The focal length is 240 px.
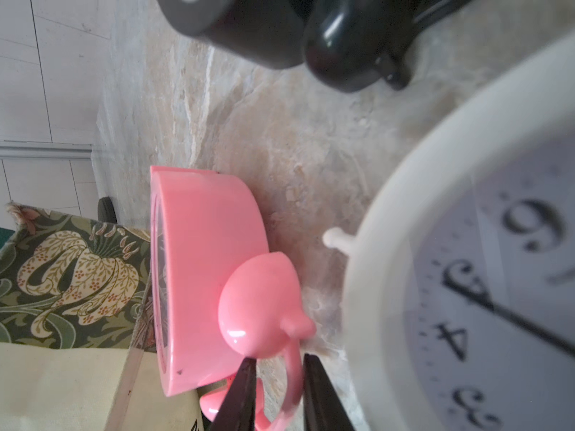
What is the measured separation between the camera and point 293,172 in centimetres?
11.5

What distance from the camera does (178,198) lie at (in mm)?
98

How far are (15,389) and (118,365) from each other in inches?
2.18

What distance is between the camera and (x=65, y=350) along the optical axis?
16.5cm

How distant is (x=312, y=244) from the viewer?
0.112 metres

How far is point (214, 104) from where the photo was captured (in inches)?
6.23

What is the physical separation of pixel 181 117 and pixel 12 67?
418mm

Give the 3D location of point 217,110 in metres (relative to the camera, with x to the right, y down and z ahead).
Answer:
(-0.045, -0.062, 0.157)

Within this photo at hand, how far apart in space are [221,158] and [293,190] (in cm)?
6.7

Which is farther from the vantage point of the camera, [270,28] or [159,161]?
[159,161]

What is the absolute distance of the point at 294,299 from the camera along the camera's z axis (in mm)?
90

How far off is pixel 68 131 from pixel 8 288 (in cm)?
58.2

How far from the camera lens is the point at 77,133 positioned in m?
0.593

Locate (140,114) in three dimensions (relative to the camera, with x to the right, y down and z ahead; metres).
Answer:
(-0.168, -0.107, 0.276)

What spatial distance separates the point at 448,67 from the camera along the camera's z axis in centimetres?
6.8

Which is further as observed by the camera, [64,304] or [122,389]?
[64,304]

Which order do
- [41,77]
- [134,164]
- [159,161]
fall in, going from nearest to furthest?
[159,161]
[134,164]
[41,77]

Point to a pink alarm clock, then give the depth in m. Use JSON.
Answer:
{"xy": [204, 260], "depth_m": 0.092}
